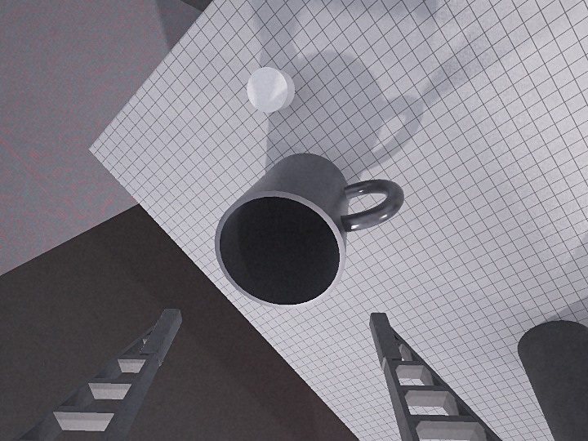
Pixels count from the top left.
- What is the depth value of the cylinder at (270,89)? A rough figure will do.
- about 8 inches
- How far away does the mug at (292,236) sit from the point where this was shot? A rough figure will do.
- about 10 inches
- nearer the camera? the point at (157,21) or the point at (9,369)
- the point at (9,369)
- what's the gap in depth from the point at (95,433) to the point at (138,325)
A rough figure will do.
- about 6 inches
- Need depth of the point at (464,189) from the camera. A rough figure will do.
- about 9 inches
